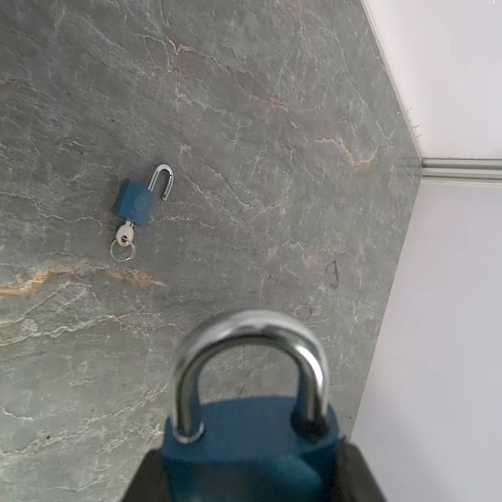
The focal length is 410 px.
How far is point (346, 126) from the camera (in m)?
0.528
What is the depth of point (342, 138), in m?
0.525
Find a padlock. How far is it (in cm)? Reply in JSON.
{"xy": [249, 451], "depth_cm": 8.1}
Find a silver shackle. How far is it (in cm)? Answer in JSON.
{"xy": [253, 325], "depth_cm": 7.7}
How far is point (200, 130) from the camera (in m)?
0.336
